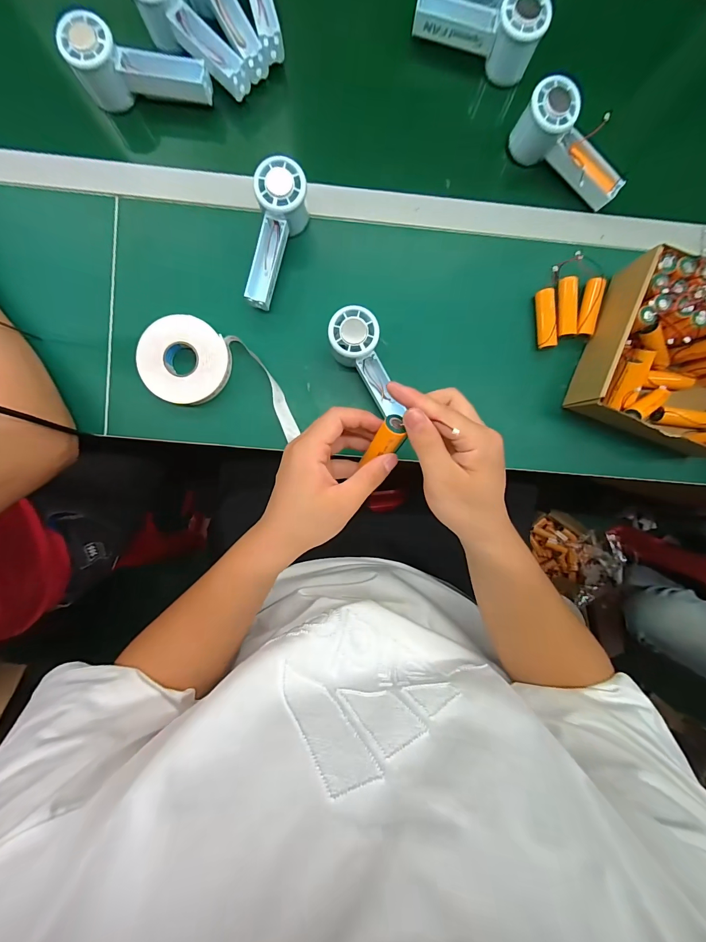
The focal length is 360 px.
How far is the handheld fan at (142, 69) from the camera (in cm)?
42.4
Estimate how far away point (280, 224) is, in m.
0.41
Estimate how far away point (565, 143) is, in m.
0.41
